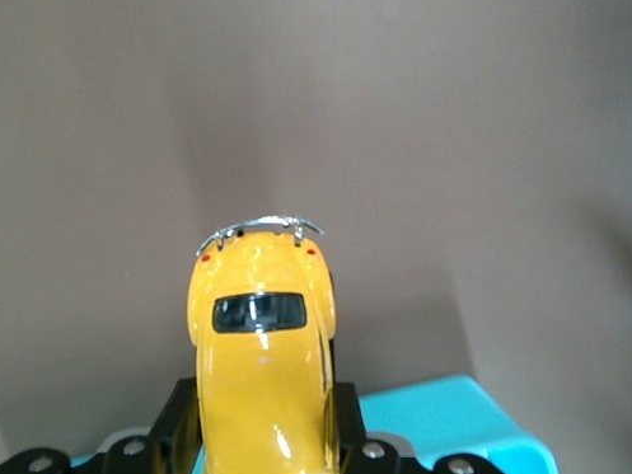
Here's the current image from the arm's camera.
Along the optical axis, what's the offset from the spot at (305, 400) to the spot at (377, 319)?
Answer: 0.179m
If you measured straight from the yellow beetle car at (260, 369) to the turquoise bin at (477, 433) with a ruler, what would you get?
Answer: 0.151m
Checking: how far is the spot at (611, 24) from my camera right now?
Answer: 0.294m
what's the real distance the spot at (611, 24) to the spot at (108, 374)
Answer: 0.391m
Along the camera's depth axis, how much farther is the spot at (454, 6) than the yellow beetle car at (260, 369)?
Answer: 0.155m
